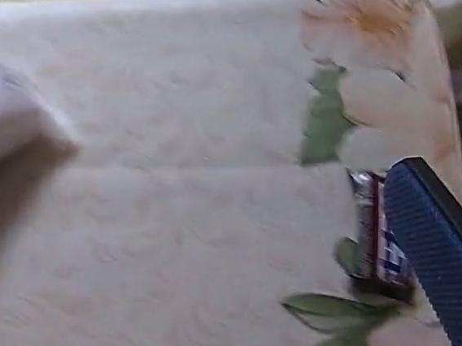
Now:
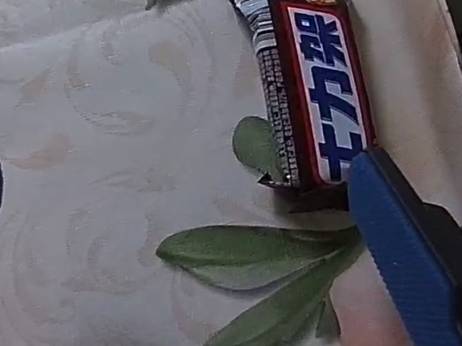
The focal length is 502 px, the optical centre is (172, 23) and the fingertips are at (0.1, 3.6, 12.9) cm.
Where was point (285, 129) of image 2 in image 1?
[366, 249]
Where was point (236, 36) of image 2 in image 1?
[346, 191]
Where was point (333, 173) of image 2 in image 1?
[385, 275]
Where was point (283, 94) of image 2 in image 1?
[369, 230]
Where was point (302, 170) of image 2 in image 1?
[369, 271]
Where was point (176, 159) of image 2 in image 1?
[302, 253]
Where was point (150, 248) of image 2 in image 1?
[278, 300]
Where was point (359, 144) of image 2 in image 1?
[402, 264]
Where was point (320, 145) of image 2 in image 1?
[382, 260]
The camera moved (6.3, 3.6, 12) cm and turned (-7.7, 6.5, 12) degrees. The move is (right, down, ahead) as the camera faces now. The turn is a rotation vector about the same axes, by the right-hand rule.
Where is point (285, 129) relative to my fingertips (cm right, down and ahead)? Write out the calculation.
Same point in image 1: (366, 249)
Lens distortion: too large to triangulate
Depth by eye: about 13.8 cm
Right of the camera = (x - centre x) * depth / focal length = (285 - 172) * 13.8 / 502 = 3.1 cm
Down from the camera = (y - centre y) * depth / focal length = (129 - 23) * 13.8 / 502 = 2.9 cm
From the fingertips = (right, down, depth) - fingertips = (3.1, 2.9, 13.8) - (0.1, 3.6, 12.9) = (3.0, -0.7, 0.9) cm
Between the fingers? maybe
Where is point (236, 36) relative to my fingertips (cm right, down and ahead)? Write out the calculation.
Same point in image 1: (346, 191)
Lens distortion: too large to triangulate
Depth by eye: about 17.0 cm
Right of the camera = (x - centre x) * depth / focal length = (236 - 172) * 17.0 / 502 = 2.2 cm
Down from the camera = (y - centre y) * depth / focal length = (36 - 23) * 17.0 / 502 = 0.4 cm
From the fingertips = (right, down, depth) - fingertips = (2.2, 0.4, 17.0) - (0.1, 3.6, 12.9) = (2.1, -3.2, 4.1) cm
Between the fingers? no
